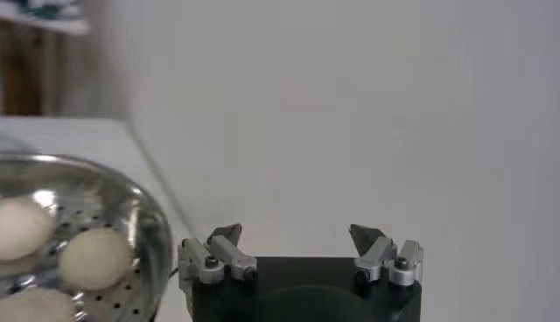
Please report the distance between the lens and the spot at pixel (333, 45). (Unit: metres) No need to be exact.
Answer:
0.37 m from the camera.
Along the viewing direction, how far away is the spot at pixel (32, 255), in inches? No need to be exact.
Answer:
It's 13 in away.
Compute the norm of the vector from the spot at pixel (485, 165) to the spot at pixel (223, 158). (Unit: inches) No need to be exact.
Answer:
Just about 17 in.
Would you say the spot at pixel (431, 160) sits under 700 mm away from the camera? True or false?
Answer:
true
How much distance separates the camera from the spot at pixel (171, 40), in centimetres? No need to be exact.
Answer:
Maybe 69 cm.
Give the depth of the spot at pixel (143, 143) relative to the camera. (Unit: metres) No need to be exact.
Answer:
The camera is 0.79 m from the spot at pixel (143, 143).
